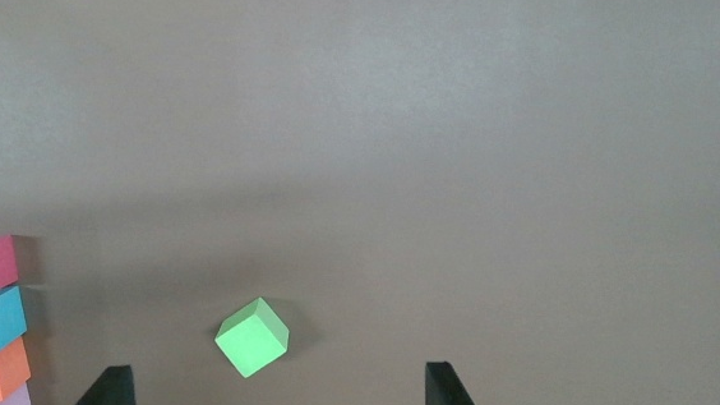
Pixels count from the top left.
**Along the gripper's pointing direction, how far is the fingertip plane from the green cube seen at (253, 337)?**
The green cube seen at (253, 337) is 15.2 inches ahead.

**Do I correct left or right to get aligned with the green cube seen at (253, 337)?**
Should be left.

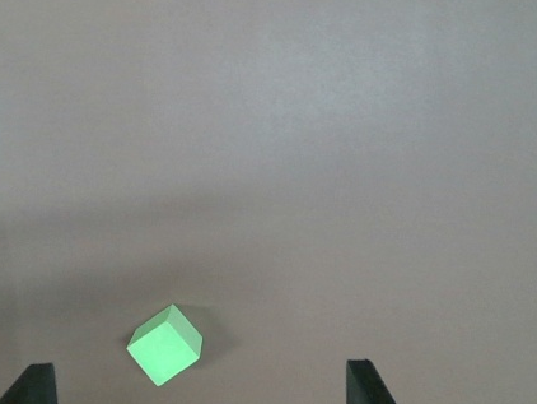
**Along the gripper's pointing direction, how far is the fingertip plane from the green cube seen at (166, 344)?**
The green cube seen at (166, 344) is 14.9 inches ahead.

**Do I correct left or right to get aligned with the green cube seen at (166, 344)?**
Should be left.

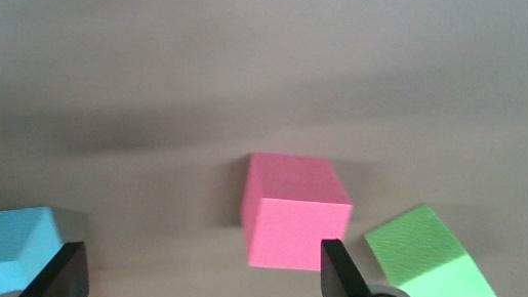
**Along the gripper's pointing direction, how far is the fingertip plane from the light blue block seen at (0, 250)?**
The light blue block seen at (0, 250) is 3.8 inches ahead.

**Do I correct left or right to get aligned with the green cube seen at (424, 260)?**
Should be right.

